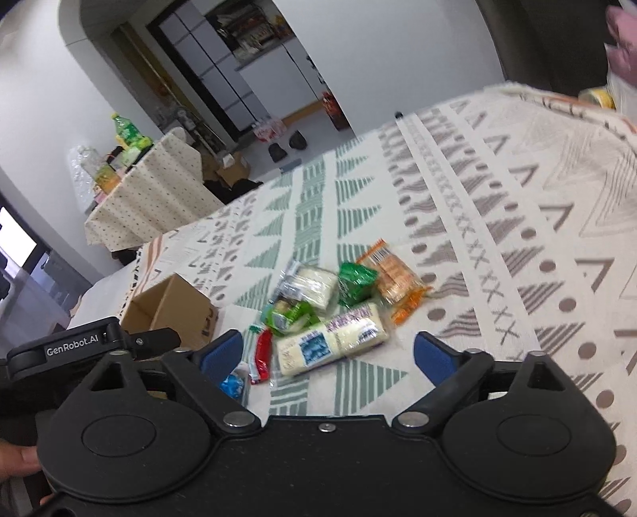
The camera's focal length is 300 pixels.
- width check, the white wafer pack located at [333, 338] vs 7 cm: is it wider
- no
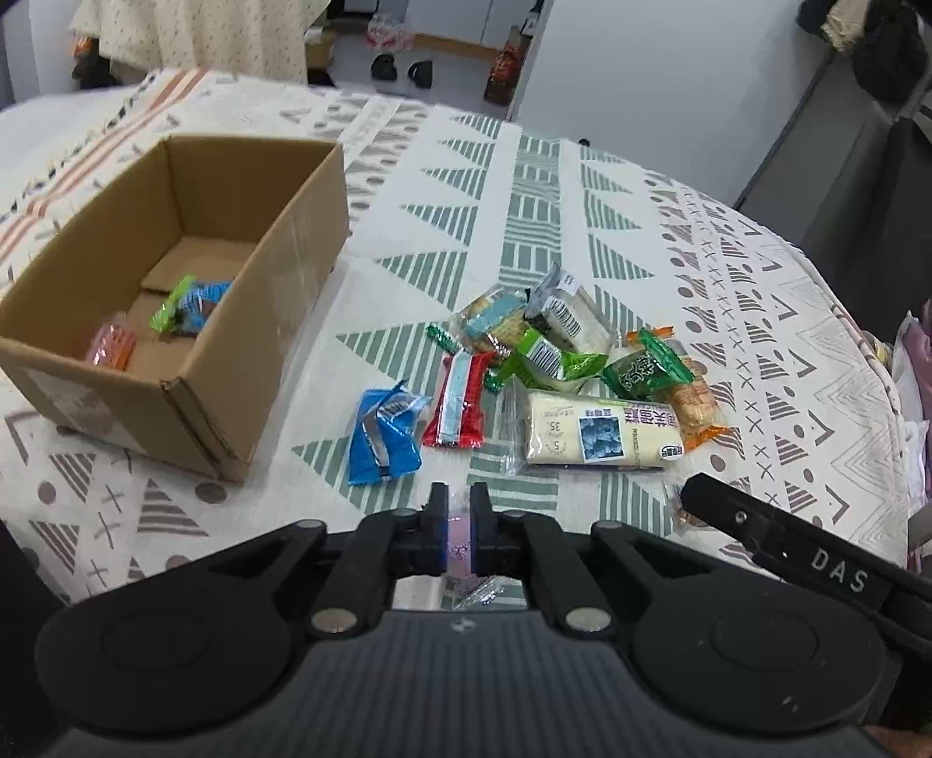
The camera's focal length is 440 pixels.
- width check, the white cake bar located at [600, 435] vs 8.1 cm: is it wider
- no
